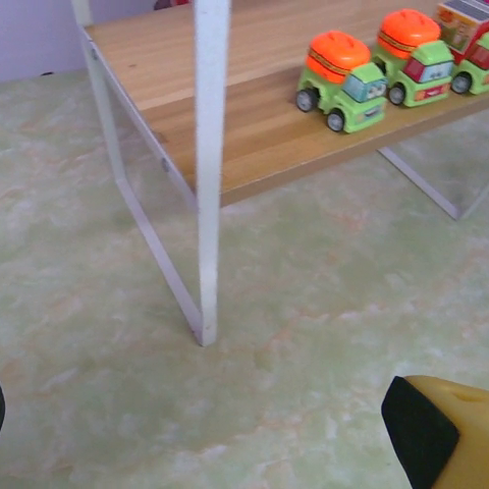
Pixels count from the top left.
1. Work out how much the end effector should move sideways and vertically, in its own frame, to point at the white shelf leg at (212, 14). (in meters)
0.004 meters to the right, 0.074 meters up
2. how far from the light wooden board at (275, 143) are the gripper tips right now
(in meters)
About 0.152 meters
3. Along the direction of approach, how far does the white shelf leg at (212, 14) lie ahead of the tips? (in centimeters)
About 6.9 centimeters
